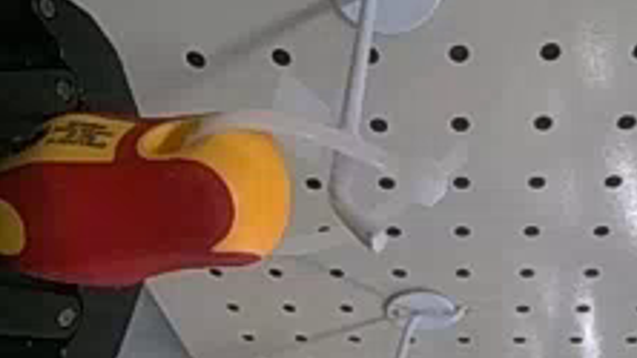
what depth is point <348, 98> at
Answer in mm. 144 millimeters
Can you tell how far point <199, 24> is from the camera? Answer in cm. 20.8 centimeters
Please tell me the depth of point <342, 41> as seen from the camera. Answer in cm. 20.2 centimeters
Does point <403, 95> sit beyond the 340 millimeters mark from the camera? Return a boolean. false
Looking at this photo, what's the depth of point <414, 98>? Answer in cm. 21.2 centimeters
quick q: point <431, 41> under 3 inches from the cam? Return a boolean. false
